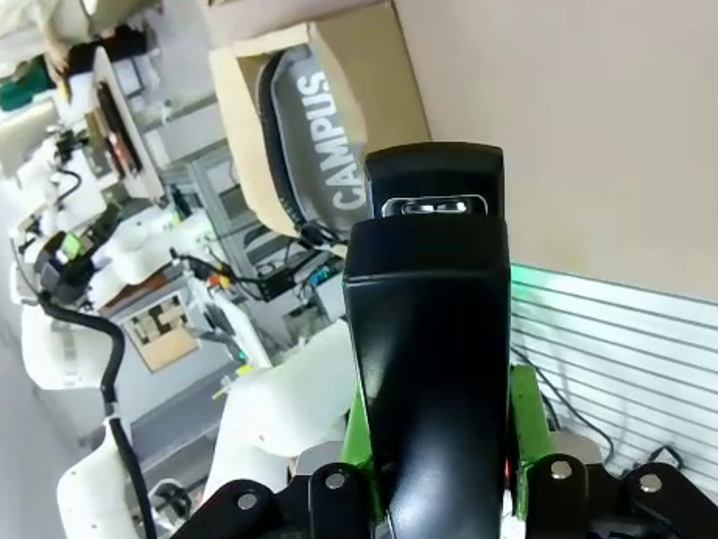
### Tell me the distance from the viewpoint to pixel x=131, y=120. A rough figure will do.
196 centimetres

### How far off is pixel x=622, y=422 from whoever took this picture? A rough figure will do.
70 centimetres

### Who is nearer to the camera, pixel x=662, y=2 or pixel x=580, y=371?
pixel x=662, y=2

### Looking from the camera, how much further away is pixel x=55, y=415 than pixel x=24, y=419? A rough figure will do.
78 centimetres

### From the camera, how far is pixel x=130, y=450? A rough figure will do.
83 centimetres

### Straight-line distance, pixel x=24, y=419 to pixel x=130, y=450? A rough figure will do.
446 centimetres

